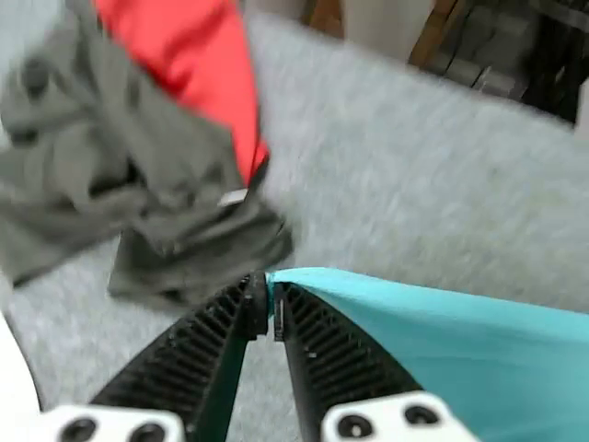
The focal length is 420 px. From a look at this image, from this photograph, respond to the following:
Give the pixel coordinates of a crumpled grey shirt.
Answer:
(111, 184)

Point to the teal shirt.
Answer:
(442, 332)

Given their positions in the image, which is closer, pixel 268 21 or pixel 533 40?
pixel 268 21

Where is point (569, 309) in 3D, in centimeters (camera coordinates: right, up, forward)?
(21.8, -7.1, 32.0)

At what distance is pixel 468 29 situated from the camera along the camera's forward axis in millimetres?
1163

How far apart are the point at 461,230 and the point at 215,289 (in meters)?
0.199

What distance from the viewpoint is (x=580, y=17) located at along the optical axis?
1082 mm

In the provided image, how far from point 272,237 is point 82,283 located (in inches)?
5.73

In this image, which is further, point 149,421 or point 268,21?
point 268,21

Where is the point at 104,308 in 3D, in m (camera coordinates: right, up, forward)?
(-0.130, -0.066, 0.306)

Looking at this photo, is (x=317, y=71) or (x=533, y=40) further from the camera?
(x=533, y=40)

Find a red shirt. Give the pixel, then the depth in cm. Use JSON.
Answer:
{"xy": [194, 64], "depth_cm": 35.2}

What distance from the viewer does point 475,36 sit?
115.8 cm

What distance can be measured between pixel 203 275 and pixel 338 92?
0.197 m

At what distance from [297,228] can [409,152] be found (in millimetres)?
118

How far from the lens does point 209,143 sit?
0.287 metres

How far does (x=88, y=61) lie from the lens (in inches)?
12.56

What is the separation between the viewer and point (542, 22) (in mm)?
1170

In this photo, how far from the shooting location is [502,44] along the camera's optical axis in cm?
115.3

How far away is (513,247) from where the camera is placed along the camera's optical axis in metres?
0.334
